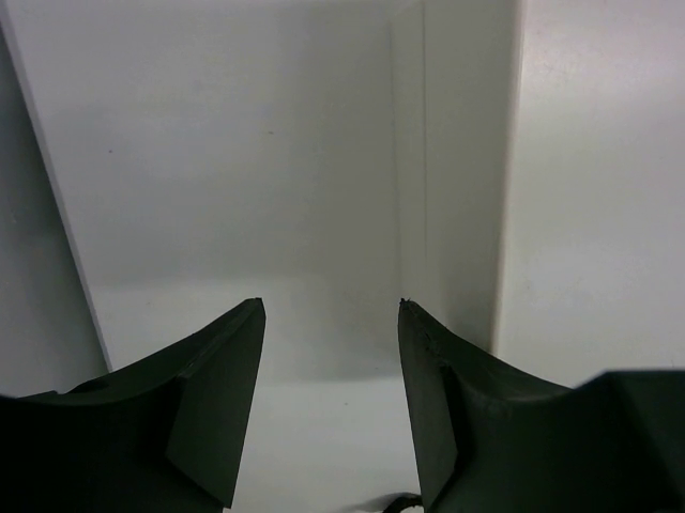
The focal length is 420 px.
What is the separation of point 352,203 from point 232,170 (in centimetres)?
7.2

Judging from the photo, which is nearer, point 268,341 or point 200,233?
point 200,233

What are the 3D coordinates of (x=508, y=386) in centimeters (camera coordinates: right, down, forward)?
(2.8, 2.2, 7.2)

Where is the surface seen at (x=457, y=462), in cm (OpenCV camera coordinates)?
(1.9, 3.6, 7.2)

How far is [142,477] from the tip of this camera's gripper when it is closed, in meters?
0.09

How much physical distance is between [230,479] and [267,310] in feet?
0.57

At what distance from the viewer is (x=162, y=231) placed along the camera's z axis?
0.836 ft

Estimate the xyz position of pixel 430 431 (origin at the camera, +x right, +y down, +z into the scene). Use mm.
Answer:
(19, 40, 96)

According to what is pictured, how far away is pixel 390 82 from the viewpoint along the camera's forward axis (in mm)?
223

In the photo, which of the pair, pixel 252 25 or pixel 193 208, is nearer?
pixel 252 25

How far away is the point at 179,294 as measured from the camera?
10.79 inches

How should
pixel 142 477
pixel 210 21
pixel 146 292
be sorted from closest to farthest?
1. pixel 142 477
2. pixel 210 21
3. pixel 146 292

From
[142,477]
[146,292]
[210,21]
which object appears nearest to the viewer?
[142,477]

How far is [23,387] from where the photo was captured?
12.28 inches

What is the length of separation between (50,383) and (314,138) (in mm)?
275

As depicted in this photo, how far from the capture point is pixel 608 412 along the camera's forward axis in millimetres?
36

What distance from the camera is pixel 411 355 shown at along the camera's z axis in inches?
4.78

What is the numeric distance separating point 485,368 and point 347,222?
0.589 feet

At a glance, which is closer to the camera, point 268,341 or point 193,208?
point 193,208

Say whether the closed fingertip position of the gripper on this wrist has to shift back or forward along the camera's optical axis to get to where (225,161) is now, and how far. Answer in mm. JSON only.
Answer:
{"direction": "forward", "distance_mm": 89}

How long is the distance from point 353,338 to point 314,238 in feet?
0.26

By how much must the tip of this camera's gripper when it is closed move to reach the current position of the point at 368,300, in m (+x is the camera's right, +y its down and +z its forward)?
(0.022, 0.011, 0.131)

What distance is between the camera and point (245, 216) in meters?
0.25

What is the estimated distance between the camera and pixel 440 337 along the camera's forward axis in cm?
10.4

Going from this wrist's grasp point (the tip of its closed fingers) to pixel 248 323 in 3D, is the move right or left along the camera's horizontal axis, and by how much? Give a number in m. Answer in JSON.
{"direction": "left", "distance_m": 0.023}

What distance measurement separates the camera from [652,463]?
3.1cm

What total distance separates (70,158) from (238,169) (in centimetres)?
9.4
